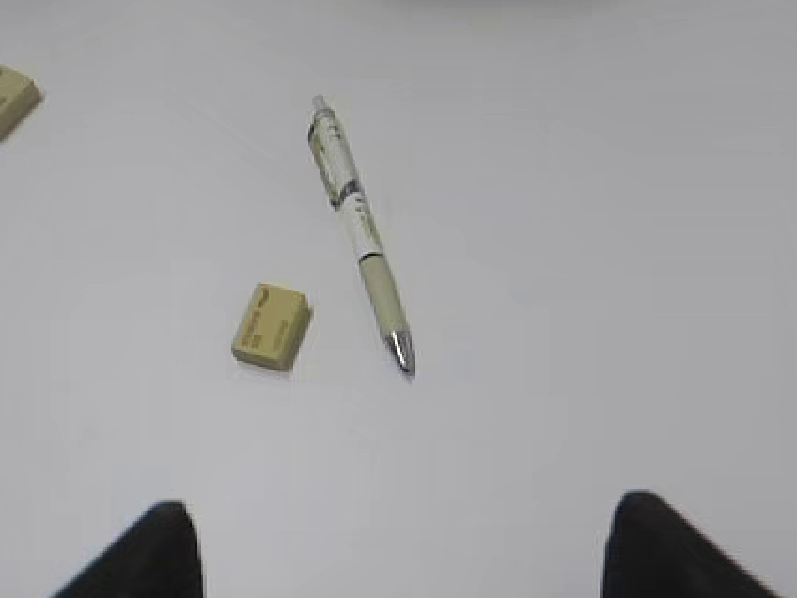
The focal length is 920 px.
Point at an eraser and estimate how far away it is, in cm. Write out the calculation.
Pixel: (275, 320)
Edges: (259, 364), (287, 290)
Apparent size = √((287 − 259)² + (364 − 290)²) = 79 px
Physical size ≈ 3.3 cm
Distance from the camera = focal length × physical size ÷ apparent size = 920 × 3.3 ÷ 79 = 38.4 cm
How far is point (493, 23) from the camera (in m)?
0.454
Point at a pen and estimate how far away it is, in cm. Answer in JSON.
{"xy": [329, 147], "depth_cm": 41.2}
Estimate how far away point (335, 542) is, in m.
0.341
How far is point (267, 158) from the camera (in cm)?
42.1
